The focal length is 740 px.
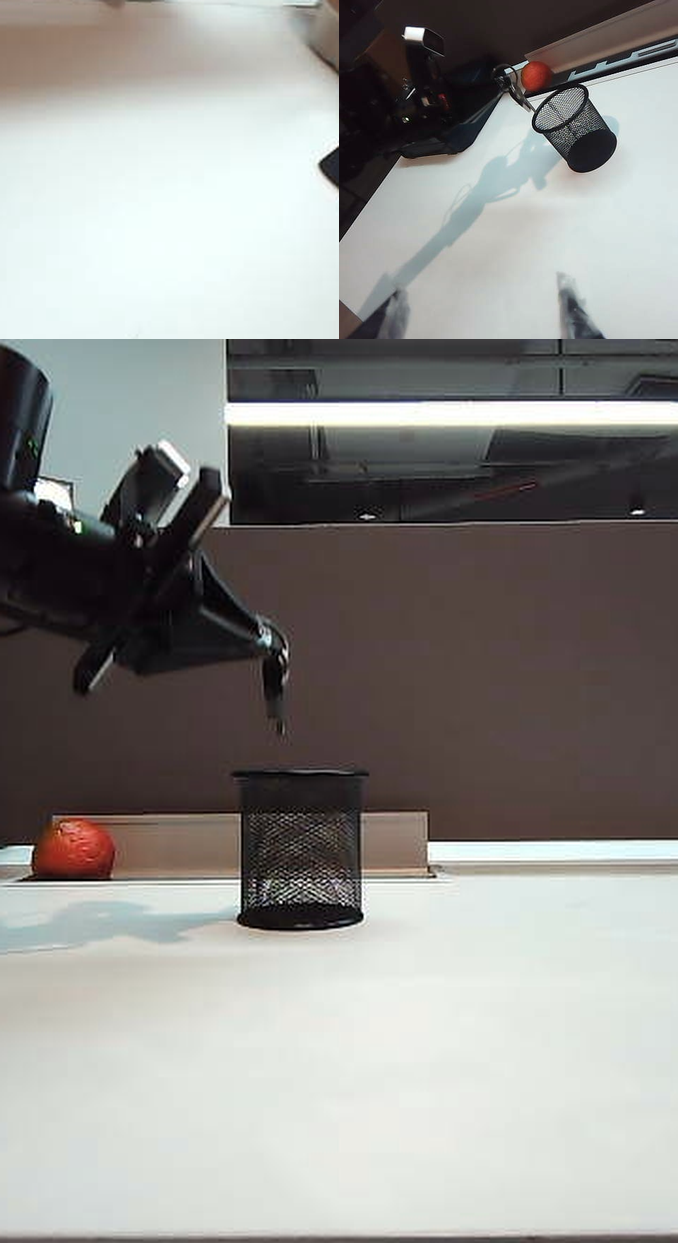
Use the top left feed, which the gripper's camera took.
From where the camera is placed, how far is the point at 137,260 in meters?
0.427

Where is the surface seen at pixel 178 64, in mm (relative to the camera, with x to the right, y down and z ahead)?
(8, -87, 635)

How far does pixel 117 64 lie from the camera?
0.580 meters

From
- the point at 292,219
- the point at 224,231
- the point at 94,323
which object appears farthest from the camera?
the point at 292,219

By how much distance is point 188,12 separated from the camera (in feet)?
2.378

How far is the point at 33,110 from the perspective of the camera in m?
0.477

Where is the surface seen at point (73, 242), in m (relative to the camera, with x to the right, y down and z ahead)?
(-0.053, 0.040, 0.408)

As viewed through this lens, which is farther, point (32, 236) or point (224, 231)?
point (224, 231)

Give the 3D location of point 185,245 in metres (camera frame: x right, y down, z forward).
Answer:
(0.010, 0.047, 0.460)

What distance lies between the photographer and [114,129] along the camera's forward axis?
20.15 inches

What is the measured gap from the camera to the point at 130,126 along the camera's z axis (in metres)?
0.526

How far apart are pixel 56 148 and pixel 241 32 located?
0.357 meters

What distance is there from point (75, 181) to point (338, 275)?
0.209 m

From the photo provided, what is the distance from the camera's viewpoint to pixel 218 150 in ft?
1.864

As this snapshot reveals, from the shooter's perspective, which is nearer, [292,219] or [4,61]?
[4,61]

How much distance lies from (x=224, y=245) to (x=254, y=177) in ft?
0.334

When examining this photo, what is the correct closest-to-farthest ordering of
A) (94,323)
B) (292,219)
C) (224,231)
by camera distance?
1. (94,323)
2. (224,231)
3. (292,219)

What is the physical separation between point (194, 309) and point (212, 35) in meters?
0.362

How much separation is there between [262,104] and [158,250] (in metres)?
0.265

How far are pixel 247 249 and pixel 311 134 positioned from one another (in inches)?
8.71

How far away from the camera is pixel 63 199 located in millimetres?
430

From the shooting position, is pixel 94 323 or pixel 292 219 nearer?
pixel 94 323

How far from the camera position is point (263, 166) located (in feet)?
1.937
